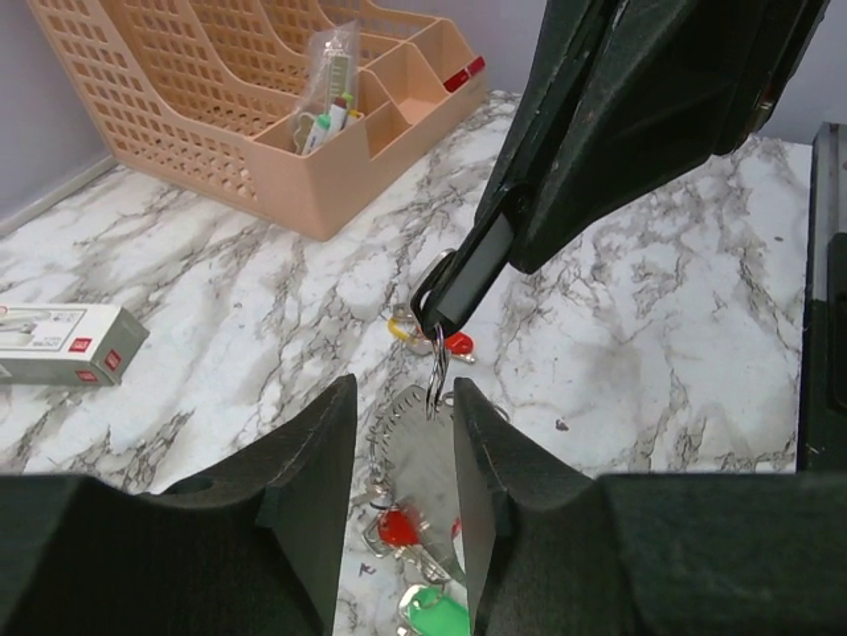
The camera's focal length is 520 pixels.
(1) Looking at this image, is the white rectangular cardboard box at (74, 345) to the left of the gripper? Return a boolean.
Solution: True
(2) right or left: where does the white rectangular cardboard box at (74, 345) have to go to get to the green key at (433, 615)?
Solution: Right
(3) Picture the gripper moving 98 mm forward the way it points: would its fingertips end up short of the white rectangular cardboard box at (74, 345)? Return a boolean.
Solution: True
(4) For reaching the white rectangular cardboard box at (74, 345), does the green key go up or down in the picture?
Solution: Up
